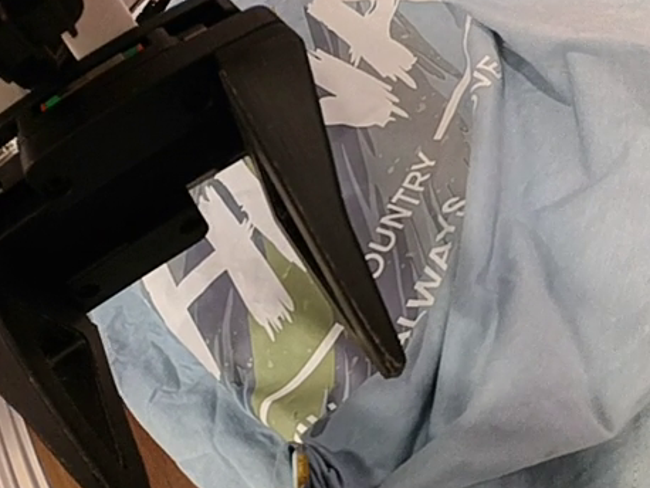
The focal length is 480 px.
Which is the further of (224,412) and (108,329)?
(108,329)

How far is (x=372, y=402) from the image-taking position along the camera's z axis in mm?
153

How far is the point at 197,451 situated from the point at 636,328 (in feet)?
0.614

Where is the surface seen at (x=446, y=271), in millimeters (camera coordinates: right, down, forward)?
(44, 10, 171)

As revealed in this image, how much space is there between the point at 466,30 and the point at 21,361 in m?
0.221

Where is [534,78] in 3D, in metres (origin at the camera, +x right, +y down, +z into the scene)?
(0.089, -0.070, 0.184)

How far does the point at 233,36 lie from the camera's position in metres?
0.099

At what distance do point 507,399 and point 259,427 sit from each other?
111 mm

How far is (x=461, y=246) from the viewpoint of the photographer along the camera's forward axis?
168 millimetres

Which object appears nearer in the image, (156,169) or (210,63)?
(210,63)

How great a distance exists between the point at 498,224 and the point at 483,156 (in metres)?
0.027

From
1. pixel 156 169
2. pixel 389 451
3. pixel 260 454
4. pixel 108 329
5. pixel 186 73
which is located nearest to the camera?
pixel 186 73

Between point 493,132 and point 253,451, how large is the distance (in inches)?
6.45

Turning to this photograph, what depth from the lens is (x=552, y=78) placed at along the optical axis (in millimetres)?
171

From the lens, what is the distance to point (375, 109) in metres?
0.233

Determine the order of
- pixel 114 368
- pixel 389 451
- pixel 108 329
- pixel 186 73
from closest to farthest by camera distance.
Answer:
pixel 186 73 < pixel 389 451 < pixel 114 368 < pixel 108 329

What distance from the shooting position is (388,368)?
9.5 cm

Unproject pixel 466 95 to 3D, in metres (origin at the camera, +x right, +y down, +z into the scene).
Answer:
(0.064, -0.067, 0.205)

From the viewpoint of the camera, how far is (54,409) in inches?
3.34

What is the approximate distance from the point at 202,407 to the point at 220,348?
1.29 inches

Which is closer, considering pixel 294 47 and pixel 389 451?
pixel 294 47

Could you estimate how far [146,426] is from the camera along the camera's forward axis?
0.731 feet

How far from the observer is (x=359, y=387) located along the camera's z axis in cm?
15.9
